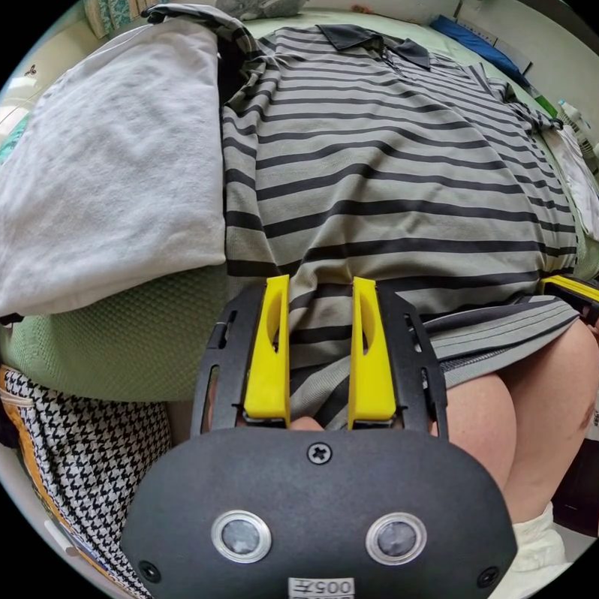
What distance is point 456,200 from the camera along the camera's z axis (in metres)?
0.143

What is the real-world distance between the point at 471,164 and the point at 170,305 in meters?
0.324

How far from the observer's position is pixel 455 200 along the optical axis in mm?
143

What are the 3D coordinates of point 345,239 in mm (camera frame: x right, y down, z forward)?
(31, -41, 140)

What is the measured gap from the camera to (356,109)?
175mm

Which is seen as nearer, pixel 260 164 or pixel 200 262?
pixel 200 262

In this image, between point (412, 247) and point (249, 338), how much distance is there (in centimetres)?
12.4

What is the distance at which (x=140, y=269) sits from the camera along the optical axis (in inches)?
4.23

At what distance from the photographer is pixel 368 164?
0.143m

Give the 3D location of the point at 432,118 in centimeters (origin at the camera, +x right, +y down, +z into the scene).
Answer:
(16.0, -22.8, 16.9)

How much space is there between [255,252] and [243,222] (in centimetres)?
2.2

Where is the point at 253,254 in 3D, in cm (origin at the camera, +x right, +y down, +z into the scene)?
(-3.1, -3.0, 13.6)

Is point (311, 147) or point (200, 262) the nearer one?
point (200, 262)

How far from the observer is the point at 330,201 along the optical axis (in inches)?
5.61

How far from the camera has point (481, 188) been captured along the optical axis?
0.478 feet

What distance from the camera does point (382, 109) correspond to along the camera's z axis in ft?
0.563

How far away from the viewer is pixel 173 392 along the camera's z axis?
170mm

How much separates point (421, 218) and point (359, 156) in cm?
7.2

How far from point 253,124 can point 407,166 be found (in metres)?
0.148

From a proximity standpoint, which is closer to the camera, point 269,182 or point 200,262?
point 200,262

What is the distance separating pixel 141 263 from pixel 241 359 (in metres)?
0.087
